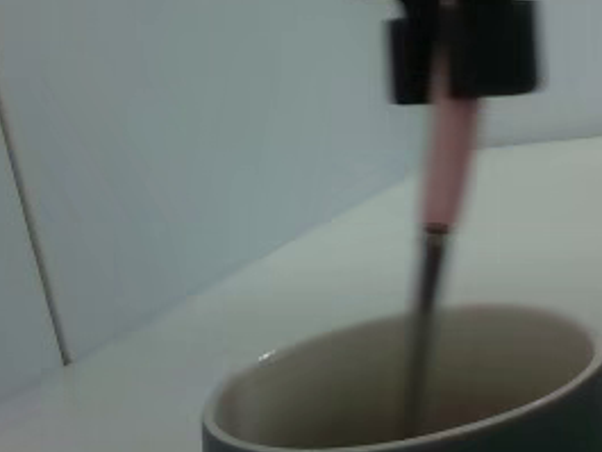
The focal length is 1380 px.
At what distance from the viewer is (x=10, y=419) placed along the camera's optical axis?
1.953 feet

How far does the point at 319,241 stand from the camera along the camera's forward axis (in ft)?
2.580

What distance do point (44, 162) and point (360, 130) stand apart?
267mm

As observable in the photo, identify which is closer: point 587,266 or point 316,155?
point 587,266

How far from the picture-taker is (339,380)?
0.879 ft

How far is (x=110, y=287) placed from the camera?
0.673 meters

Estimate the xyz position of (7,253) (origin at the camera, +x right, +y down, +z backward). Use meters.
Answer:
(-0.133, 0.013, -0.620)

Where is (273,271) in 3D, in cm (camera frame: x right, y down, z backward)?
(-1.5, 2.4, -74.5)

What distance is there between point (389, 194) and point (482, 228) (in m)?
0.137

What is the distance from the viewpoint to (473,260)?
681 mm

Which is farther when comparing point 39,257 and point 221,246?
point 221,246

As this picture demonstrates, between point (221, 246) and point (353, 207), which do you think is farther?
point (353, 207)

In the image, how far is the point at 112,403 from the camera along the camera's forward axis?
1.922ft

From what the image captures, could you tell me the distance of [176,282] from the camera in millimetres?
713

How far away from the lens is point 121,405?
579mm

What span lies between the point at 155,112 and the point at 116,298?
0.325ft

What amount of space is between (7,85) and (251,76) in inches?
7.13
